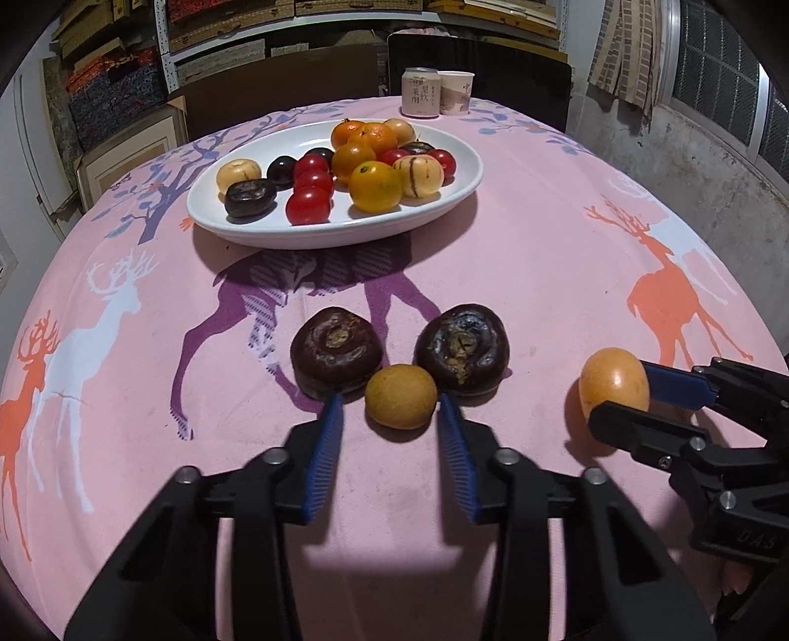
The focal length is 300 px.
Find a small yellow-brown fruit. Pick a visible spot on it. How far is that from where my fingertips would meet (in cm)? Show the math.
Where the fingertips would meet: pixel (389, 403), depth ≈ 13.1 cm
Small yellow-brown fruit: pixel (401, 402), depth ≈ 11.2 cm
Ahead = object depth - fingertip depth = 11.2 - 13.1 = -1.9 cm
Right of the fingertips ≈ 0.4 cm
Down from the fingertips ≈ -0.5 cm
Distance = √(ahead² + right² + down²) = √((-1.9)² + 0.4² + (-0.5)²) = 2.0 cm
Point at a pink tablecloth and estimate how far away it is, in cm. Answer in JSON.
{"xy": [518, 275], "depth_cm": 18.2}
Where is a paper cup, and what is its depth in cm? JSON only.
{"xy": [455, 92], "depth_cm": 40.0}
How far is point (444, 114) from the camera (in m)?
0.444
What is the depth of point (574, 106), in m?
1.123
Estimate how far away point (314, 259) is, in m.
0.192
